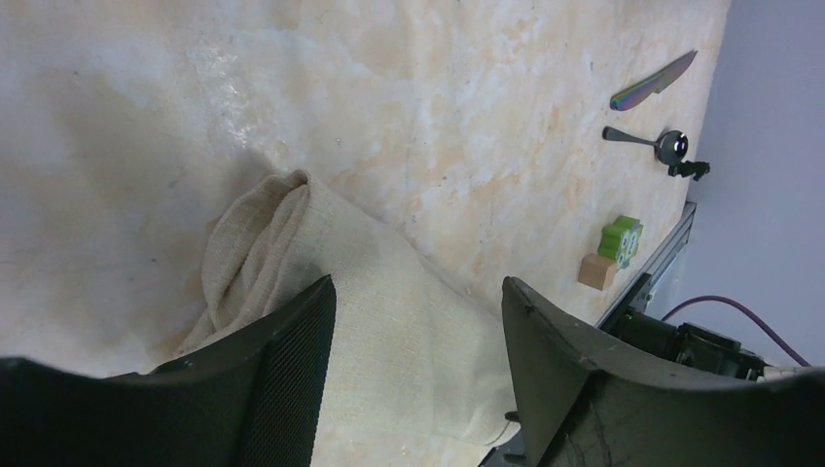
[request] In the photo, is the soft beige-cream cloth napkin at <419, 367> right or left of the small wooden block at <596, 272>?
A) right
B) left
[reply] B)
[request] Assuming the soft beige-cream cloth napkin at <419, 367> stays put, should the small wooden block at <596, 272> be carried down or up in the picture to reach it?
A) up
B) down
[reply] B)
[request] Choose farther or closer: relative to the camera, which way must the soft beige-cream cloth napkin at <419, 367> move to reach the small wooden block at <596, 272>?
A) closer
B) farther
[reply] B)
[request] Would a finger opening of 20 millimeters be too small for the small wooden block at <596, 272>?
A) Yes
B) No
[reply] A)
